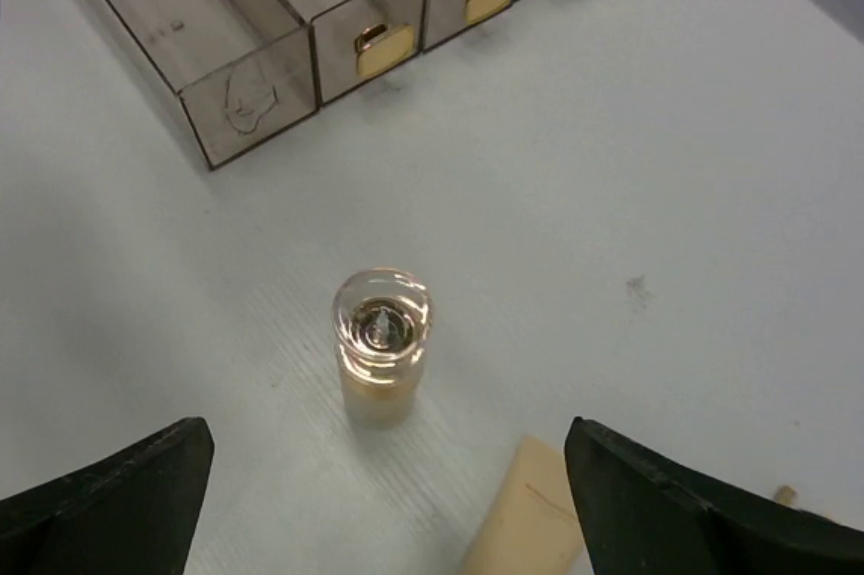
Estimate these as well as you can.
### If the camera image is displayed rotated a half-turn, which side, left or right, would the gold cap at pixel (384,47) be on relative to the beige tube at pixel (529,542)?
right

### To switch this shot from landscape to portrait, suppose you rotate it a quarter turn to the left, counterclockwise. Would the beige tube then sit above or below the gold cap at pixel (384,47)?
above

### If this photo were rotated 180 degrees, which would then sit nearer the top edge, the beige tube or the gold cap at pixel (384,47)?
the beige tube

